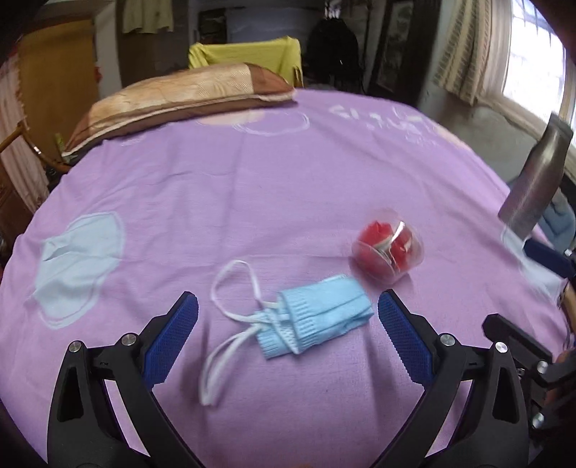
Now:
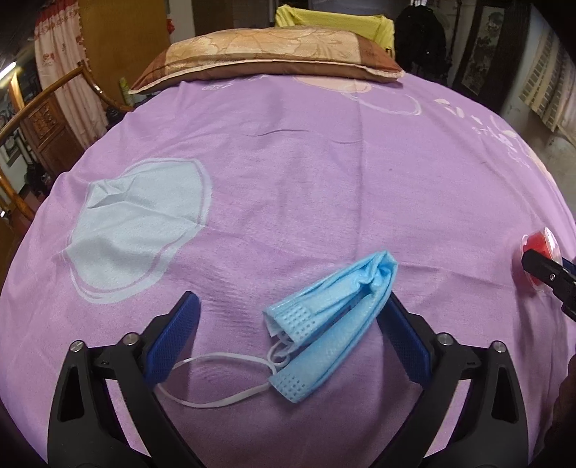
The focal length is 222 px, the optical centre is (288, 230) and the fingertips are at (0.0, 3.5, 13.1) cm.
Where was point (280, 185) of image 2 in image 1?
[170, 219]
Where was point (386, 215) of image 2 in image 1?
[249, 223]
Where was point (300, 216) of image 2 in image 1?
[182, 239]
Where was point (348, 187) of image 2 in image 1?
[218, 210]
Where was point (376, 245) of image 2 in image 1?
[237, 248]
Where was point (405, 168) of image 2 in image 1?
[274, 182]
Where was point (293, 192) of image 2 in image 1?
[178, 223]
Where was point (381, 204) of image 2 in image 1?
[246, 216]
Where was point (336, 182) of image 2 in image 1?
[209, 208]
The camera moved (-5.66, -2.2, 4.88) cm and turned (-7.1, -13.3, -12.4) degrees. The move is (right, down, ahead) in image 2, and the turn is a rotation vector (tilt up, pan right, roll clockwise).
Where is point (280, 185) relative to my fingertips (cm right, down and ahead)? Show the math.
In image 1: (170, 219)
Lens distortion: too large to triangulate
Depth ~ 16.6 cm
Right of the camera = (x - centre x) * depth / focal length = (280 - 288) * 16.6 / 222 = -0.6 cm
Down from the camera = (y - centre y) * depth / focal length = (185 - 230) * 16.6 / 222 = -3.4 cm
From the fingertips = (right, down, depth) - fingertips = (-0.6, -3.4, 16.6) - (0.0, 3.5, 13.1) = (-0.6, -6.9, 3.5) cm
If I closed now, would that point be between the fingertips? no
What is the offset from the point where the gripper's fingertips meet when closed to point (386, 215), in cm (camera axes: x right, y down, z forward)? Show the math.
In image 1: (249, 223)
Lens distortion: too large to triangulate
Depth ~ 15.1 cm
Right of the camera ~ 7.2 cm
Down from the camera ~ -1.1 cm
From the fingertips = (right, down, depth) - fingertips = (7.2, -1.1, 15.1) - (0.0, 3.5, 13.1) = (7.2, -4.6, 2.0) cm
If I closed now, would that point be between the fingertips? no
